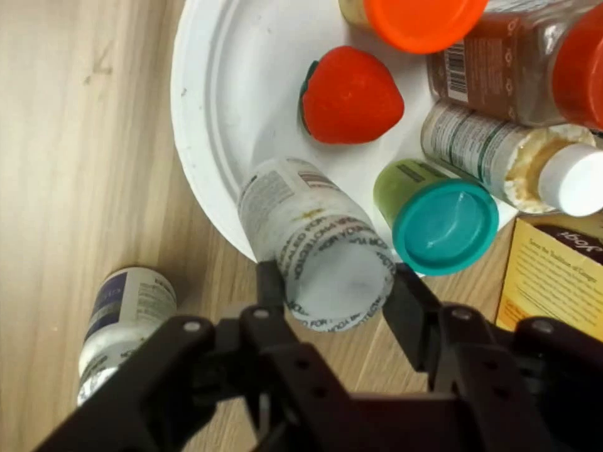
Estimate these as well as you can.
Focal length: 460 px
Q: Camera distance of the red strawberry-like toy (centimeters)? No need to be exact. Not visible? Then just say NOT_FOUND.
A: Close to 20 centimetres.
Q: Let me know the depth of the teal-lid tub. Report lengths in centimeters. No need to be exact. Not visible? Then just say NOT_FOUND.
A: Somewhere near 23 centimetres.
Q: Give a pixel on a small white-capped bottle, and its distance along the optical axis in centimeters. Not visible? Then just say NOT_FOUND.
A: (500, 150), 19 centimetres
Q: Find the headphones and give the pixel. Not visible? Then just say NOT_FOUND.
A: NOT_FOUND
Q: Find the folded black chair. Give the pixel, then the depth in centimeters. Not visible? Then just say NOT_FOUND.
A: NOT_FOUND
